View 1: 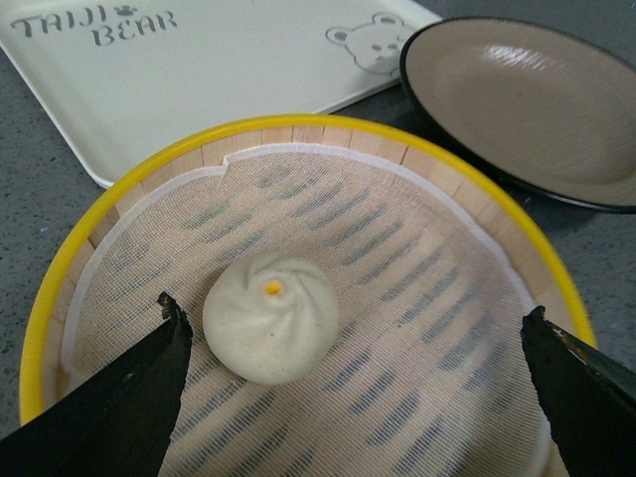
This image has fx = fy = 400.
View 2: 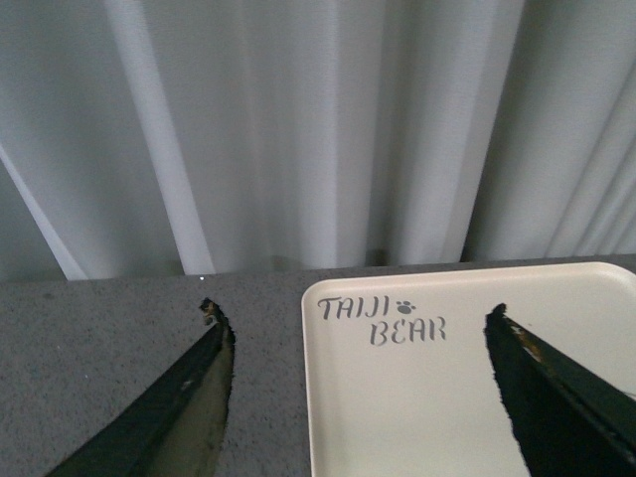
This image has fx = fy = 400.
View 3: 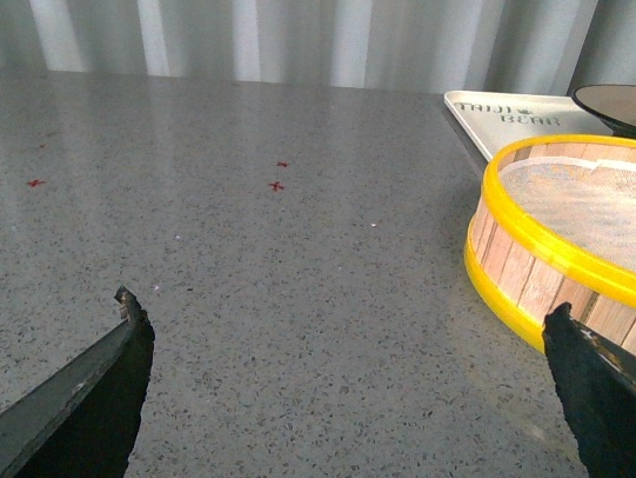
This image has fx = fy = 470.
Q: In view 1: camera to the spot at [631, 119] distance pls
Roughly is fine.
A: 0.31m
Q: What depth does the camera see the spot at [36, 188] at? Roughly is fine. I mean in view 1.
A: 0.25m
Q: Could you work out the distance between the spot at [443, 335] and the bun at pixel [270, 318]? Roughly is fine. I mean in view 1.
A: 0.09m
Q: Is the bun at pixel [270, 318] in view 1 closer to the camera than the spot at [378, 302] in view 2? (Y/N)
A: Y
